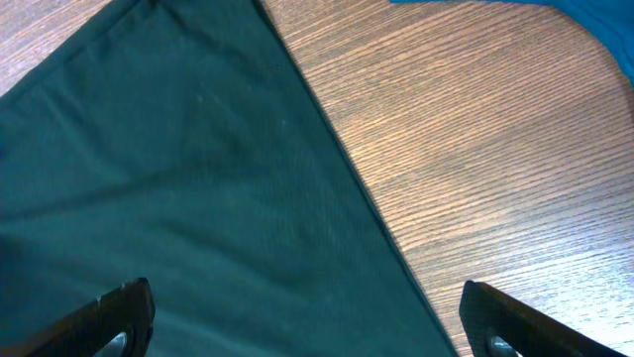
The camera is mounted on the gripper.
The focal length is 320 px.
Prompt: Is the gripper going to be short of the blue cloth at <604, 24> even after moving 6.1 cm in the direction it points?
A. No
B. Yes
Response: B. Yes

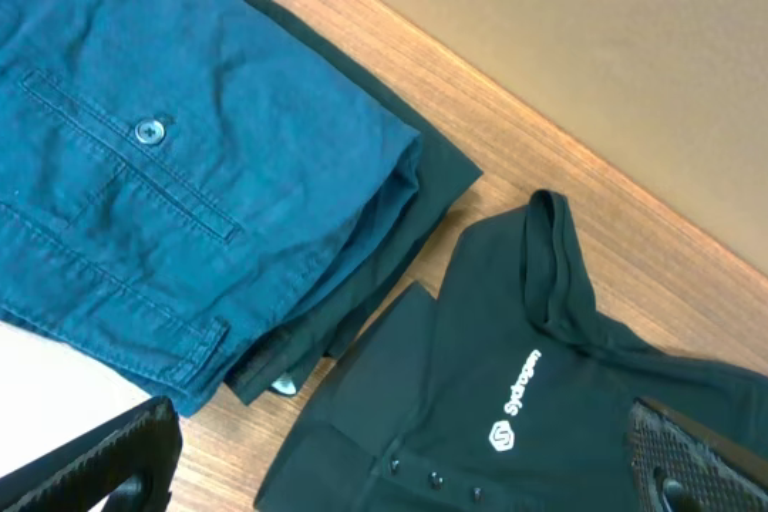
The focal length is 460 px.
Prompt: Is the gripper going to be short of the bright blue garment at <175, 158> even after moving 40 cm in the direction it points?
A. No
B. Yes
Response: A. No

